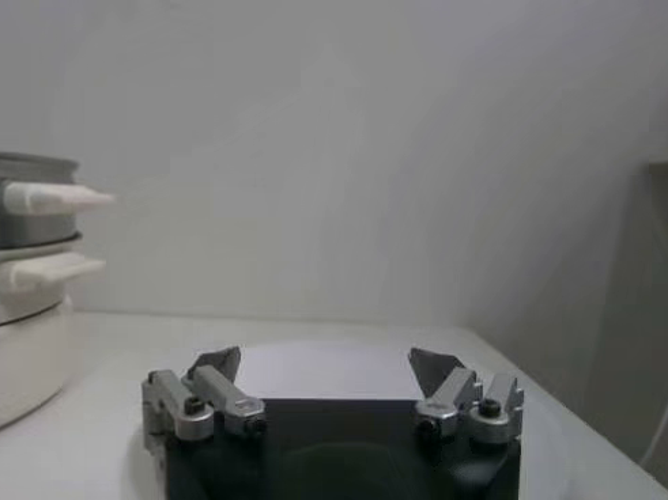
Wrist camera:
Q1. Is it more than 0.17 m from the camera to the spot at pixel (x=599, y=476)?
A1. yes

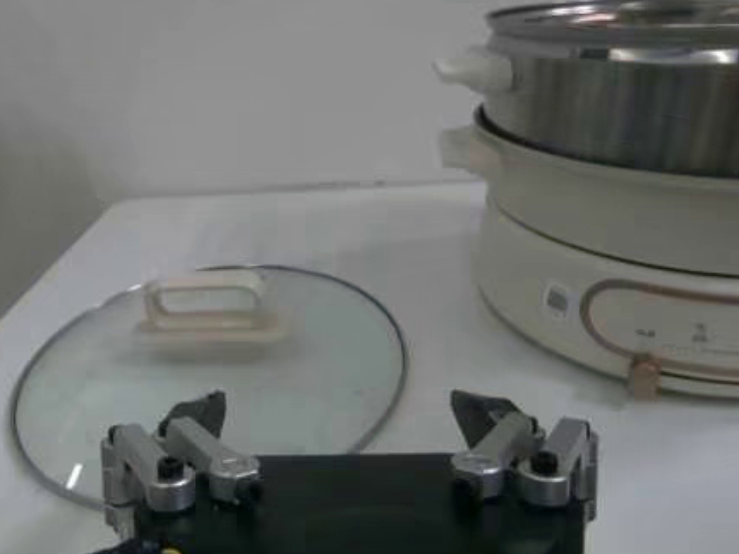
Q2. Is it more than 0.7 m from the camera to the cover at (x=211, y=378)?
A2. no

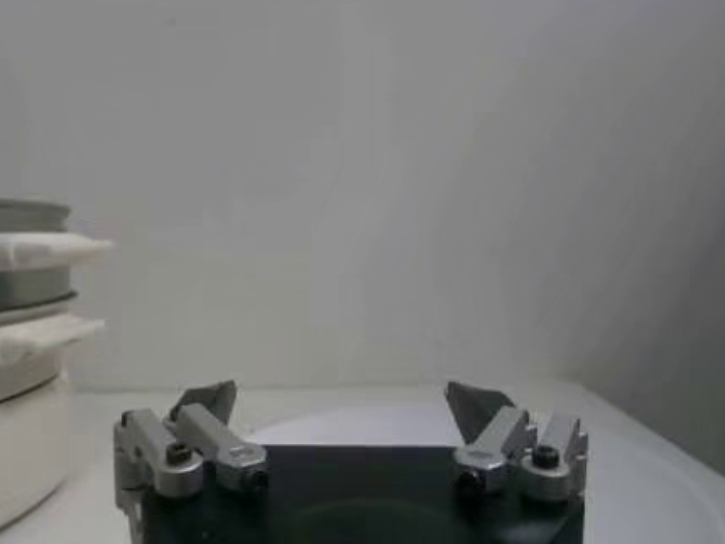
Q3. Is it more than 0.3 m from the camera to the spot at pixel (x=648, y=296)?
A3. yes

